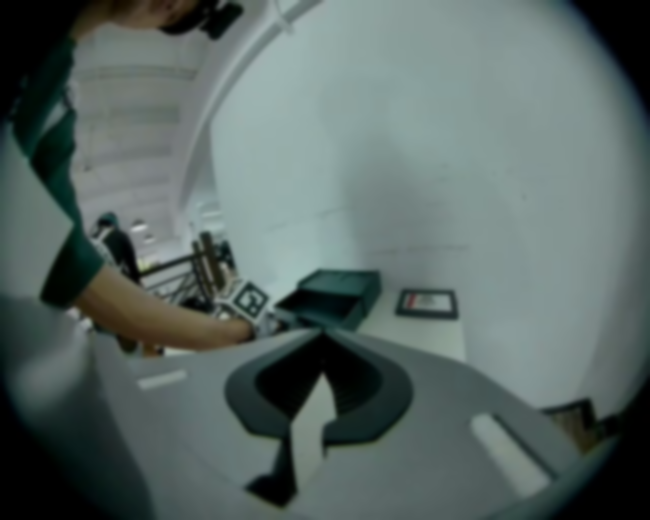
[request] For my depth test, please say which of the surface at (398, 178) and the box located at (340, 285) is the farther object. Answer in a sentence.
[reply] Comparing the surface at (398, 178) with the box located at (340, 285), the object at greater depth is the box located at (340, 285).
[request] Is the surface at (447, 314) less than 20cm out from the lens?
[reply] Nope.
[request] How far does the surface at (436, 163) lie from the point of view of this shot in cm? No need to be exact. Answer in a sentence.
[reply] The photo places the surface at (436, 163) at a depth of 30cm.
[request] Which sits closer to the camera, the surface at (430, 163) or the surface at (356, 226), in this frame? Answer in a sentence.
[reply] Between the surface at (430, 163) and the surface at (356, 226), the one closer to the camera is the surface at (430, 163).
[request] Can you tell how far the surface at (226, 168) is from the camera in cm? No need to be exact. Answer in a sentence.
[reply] Seen from the camera, the surface at (226, 168) lies at a depth of 84cm.
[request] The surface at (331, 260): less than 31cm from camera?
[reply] Nope.
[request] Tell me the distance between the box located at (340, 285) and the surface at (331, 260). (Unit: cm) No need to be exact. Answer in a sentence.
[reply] Between the box located at (340, 285) and the surface at (331, 260), the distance is 14cm.
